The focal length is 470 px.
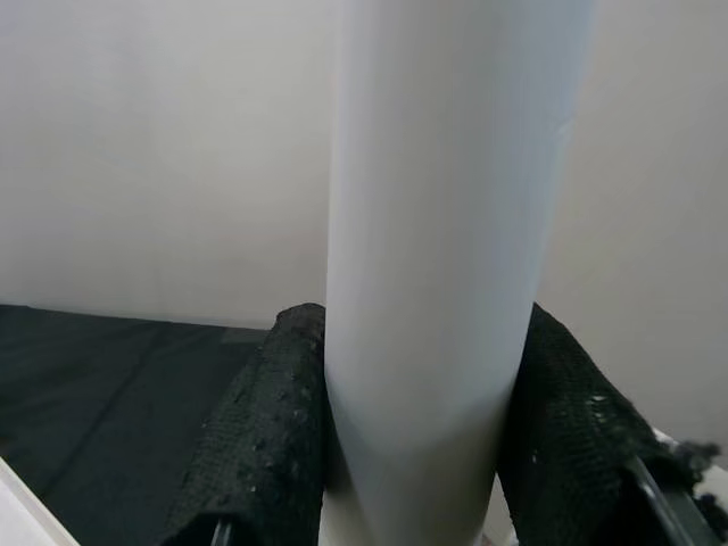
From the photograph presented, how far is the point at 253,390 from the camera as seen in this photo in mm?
63

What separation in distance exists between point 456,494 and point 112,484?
1.388 feet

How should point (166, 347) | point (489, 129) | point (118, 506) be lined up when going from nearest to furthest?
point (489, 129) < point (118, 506) < point (166, 347)

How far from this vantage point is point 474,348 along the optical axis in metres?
0.061

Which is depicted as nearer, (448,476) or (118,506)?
(448,476)

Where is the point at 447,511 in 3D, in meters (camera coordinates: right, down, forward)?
(0.013, 0.037, 0.072)

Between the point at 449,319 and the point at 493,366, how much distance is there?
0.011 meters

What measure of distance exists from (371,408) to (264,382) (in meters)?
0.015

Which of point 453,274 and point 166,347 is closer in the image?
point 453,274

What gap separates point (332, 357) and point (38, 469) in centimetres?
46.3

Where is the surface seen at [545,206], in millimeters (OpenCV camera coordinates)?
(23, -9, 60)

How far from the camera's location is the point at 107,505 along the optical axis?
37.4 centimetres

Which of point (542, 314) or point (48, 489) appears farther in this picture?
point (48, 489)

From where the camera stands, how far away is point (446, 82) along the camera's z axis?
0.179 ft

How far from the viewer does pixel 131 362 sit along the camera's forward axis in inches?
21.24

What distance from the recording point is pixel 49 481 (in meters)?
0.391

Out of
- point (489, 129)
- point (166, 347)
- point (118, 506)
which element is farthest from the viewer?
point (166, 347)

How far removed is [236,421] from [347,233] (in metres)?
0.028

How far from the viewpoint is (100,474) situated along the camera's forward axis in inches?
15.81

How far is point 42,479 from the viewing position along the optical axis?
0.392 metres

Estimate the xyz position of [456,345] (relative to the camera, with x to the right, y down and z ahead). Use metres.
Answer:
(0.012, 0.009, 0.060)

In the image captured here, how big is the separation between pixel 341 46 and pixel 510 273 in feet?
0.121

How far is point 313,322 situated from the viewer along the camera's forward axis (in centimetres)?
7.9
